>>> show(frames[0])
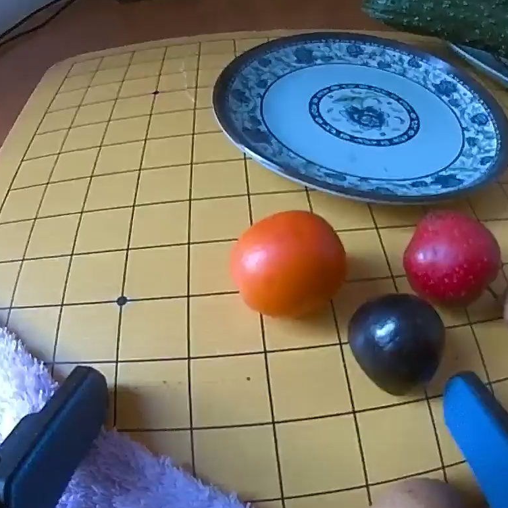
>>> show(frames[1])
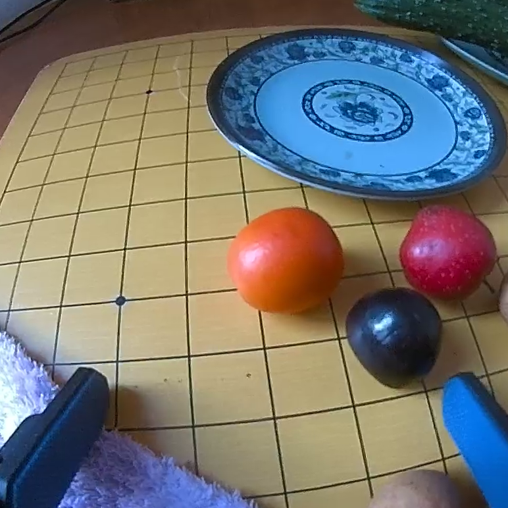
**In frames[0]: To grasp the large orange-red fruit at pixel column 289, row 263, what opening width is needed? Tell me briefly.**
Around 1.3 in across.

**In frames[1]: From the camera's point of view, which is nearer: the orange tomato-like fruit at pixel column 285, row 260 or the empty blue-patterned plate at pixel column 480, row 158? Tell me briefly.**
That's the orange tomato-like fruit.

